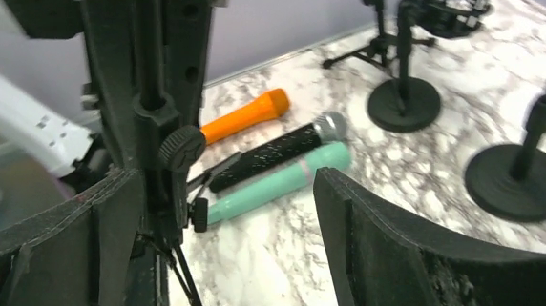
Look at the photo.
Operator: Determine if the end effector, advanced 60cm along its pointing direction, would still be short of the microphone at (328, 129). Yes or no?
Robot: no
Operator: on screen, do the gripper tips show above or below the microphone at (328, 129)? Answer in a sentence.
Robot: In the photo, the gripper tips are below the microphone at (328, 129).
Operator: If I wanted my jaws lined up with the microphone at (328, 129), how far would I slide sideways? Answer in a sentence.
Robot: The off-center distance of the microphone at (328, 129) from the gripper centerline is 13.4cm right.
